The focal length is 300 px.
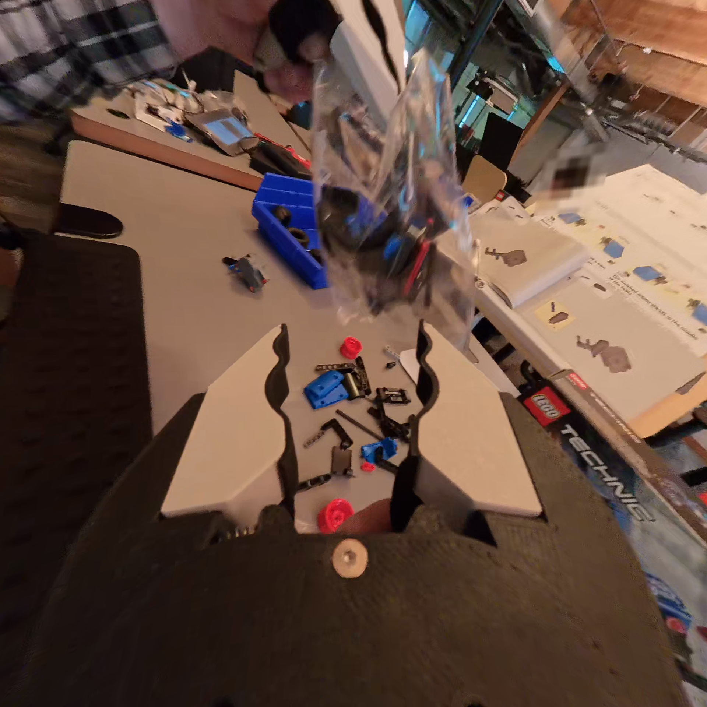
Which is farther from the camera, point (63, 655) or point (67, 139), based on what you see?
point (67, 139)

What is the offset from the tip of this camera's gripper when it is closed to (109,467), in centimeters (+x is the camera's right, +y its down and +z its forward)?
(-18.6, 10.1, 7.4)

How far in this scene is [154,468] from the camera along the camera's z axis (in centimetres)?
6.8

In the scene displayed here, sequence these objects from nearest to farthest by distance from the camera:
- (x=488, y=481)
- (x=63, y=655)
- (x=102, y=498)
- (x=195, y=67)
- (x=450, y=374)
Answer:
(x=63, y=655)
(x=488, y=481)
(x=450, y=374)
(x=102, y=498)
(x=195, y=67)

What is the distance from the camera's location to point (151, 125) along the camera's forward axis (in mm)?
595

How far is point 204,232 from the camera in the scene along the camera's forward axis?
50.4 cm

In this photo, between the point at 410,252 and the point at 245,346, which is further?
the point at 245,346

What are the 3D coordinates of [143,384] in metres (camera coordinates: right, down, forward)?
(-0.199, 0.029, 0.280)

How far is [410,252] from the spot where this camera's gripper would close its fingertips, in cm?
6.5

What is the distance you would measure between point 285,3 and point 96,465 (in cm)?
33.0

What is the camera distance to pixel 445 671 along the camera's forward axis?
1.52 inches

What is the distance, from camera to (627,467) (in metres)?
0.25

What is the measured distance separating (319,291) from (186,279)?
22.0cm

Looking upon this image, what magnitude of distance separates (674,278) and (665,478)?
0.969 feet

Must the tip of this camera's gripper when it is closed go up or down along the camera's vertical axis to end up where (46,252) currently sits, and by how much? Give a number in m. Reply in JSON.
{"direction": "up", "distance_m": 0.094}

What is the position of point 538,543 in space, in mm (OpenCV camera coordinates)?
(34, 35, 55)

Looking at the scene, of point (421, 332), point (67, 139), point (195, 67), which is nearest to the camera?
point (421, 332)

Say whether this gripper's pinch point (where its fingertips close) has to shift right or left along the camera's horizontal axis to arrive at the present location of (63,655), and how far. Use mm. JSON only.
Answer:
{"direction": "left", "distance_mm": 42}

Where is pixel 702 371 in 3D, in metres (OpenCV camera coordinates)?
(0.413, 0.021, 0.351)

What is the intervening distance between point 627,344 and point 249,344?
48.4 cm

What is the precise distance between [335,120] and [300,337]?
292mm

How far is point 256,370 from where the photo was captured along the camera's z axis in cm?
9.9

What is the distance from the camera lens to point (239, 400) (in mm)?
86

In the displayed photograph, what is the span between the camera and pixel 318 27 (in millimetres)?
173

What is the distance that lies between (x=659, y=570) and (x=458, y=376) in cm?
30.6

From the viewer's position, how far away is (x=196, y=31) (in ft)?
0.72

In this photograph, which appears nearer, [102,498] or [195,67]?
[102,498]
